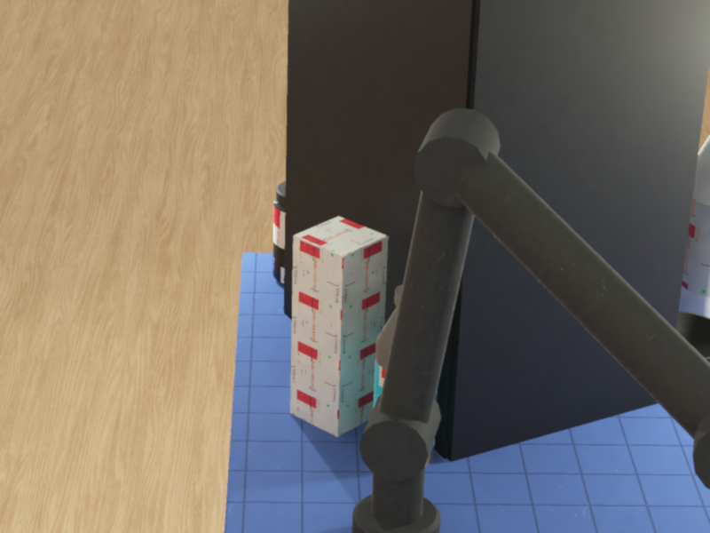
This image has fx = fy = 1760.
camera to the box @ (336,322) distance pls 1.72 m
At what distance from the camera does the point at (672,221) appear? 1.76 m
What is the distance between the camera and the point at (366,411)? 1.80 m
what is distance of the point at (495,426) to the camera 1.75 m
What is the distance between the camera and the point at (129,516)? 2.76 m
How far is the point at (672,221) from the box @ (336,322)? 0.35 m
Tell me the distance from the viewpoint to the point at (281,23). 4.99 m
